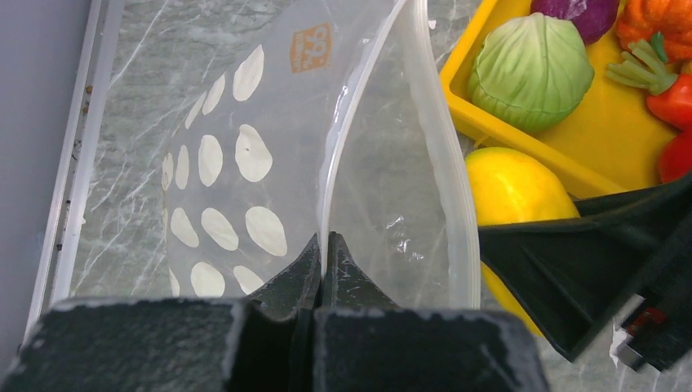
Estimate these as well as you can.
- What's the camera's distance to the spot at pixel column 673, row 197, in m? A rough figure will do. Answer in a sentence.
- The estimated depth of the spot at pixel column 673, row 197 from the camera is 0.12 metres.
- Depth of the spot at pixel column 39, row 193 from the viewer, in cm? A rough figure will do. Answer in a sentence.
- In camera coordinates, the spot at pixel column 39, row 193 has a depth of 34 centimetres.
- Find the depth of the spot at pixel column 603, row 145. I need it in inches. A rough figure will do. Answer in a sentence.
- Along the camera's viewing axis, the spot at pixel column 603, row 145 is 14 inches out.
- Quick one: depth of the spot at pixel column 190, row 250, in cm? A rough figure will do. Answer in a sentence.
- The range from the camera to the spot at pixel column 190, row 250 is 23 centimetres.
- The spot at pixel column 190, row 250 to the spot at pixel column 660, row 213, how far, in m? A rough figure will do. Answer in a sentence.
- The Euclidean distance from the spot at pixel column 190, row 250 to the spot at pixel column 660, row 213 measures 0.24 metres.
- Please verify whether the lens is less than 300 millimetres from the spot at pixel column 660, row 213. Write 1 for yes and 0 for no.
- 1
